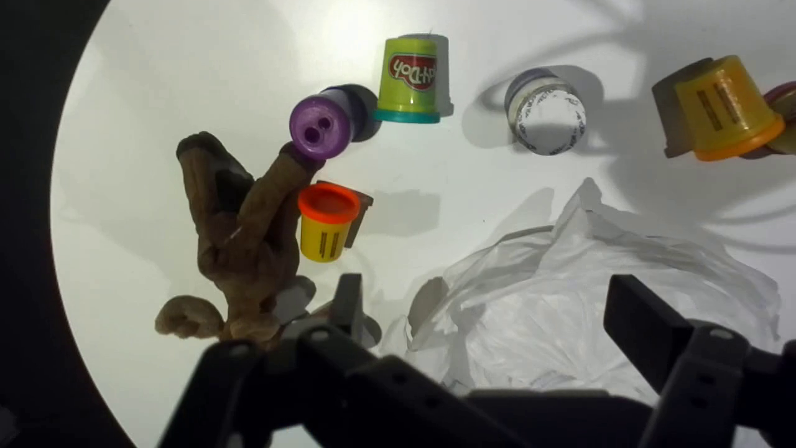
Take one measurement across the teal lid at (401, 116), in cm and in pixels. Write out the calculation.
Real span ≈ 4.7 cm
Edge pixels: (374, 114), (440, 119)
Apparent span = sqrt((440 - 374)^2 + (119 - 114)^2) = 66 px
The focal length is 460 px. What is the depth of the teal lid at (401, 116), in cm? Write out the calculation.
Distance = focal length * real span / apparent span = 460 * 4.7 / 66 = 32.8 cm
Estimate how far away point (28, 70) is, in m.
1.26
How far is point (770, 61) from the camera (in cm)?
30.9
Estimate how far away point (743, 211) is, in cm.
35.6
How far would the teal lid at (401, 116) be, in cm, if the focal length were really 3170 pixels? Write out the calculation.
Distance = focal length * real span / apparent span = 3170 * 4.7 / 66 = 225.7 cm
